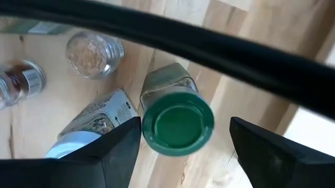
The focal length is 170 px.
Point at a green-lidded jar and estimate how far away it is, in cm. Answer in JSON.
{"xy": [178, 123], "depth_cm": 10.5}
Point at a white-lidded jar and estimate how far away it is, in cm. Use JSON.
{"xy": [89, 130], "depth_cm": 11.6}
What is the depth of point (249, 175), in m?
0.085
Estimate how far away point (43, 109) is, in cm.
20.6
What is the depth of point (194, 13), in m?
0.183
